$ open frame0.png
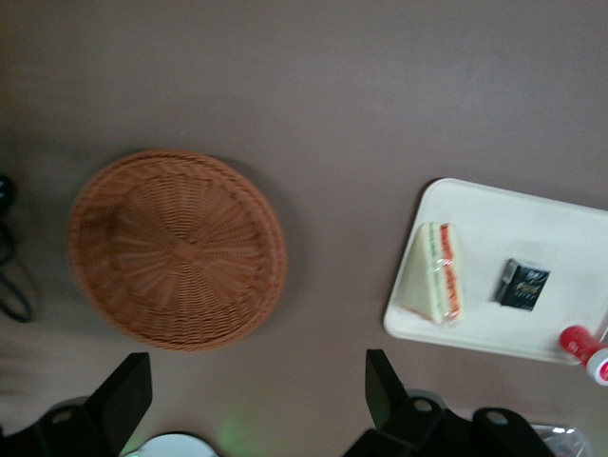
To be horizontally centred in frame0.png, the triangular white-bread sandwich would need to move left.
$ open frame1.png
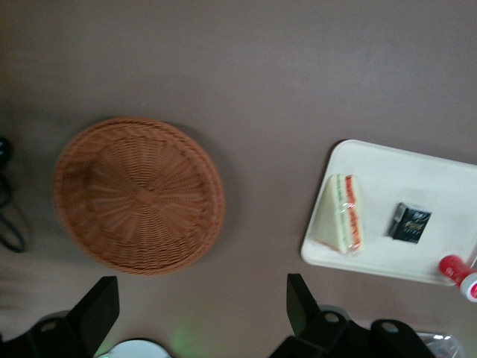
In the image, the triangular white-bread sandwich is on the right.
